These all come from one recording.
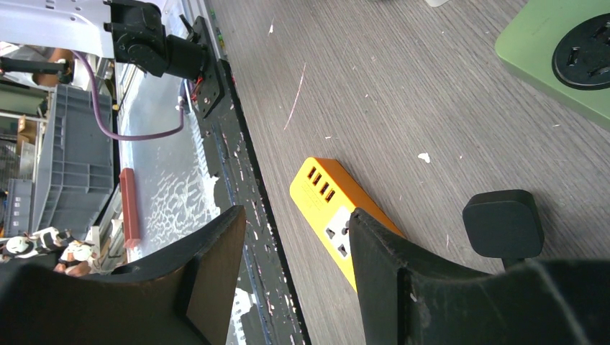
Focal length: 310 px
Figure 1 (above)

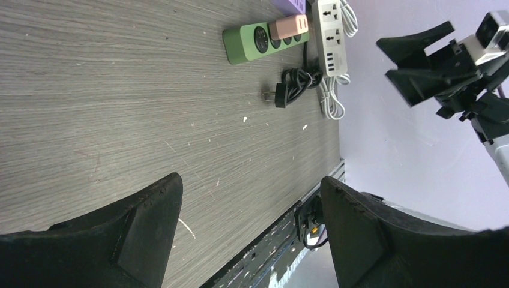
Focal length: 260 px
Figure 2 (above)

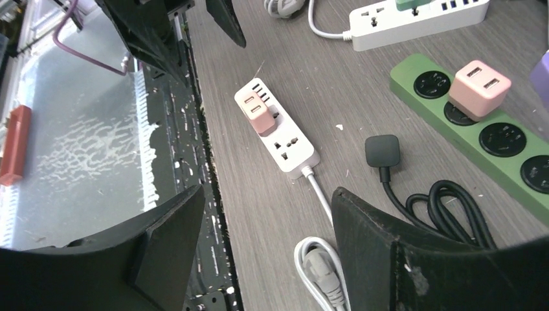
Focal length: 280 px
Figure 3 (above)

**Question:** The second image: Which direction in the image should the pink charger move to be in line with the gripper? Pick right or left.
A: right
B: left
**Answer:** B

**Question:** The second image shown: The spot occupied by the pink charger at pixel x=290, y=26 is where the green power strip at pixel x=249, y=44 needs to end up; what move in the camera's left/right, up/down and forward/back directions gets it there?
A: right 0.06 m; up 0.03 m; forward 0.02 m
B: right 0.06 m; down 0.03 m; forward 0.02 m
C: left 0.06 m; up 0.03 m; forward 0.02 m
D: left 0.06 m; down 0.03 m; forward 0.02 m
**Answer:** A

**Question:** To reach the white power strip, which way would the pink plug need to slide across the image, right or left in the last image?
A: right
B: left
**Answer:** A

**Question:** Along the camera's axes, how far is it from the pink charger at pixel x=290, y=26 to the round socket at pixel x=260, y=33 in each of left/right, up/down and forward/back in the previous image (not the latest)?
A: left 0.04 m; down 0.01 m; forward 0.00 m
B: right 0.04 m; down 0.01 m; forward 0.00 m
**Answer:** A

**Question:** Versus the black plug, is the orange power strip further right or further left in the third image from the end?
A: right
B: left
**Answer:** B

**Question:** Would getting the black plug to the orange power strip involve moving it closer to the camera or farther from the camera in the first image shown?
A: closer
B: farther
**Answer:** B

